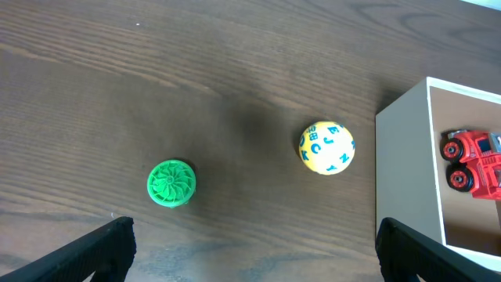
1. In the camera's view, which way would the green round toy need to slide to line up with the yellow ball: right or left?
Right.
2. Scanning the photo from the right edge inward, does the yellow ball show up later than the green round toy?
No.
